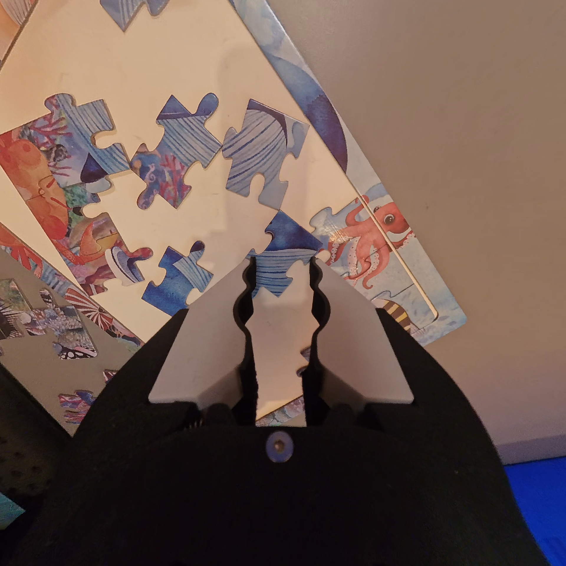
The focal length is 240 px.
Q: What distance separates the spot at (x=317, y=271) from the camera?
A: Roughly 5 in from the viewpoint.
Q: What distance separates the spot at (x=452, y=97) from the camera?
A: Roughly 5 in from the viewpoint.
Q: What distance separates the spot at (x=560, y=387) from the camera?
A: Roughly 7 in from the viewpoint.
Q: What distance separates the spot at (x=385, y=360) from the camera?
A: Roughly 3 in from the viewpoint.
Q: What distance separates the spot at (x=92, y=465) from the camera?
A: Roughly 2 in from the viewpoint.
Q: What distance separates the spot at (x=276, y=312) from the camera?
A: Roughly 7 in from the viewpoint.
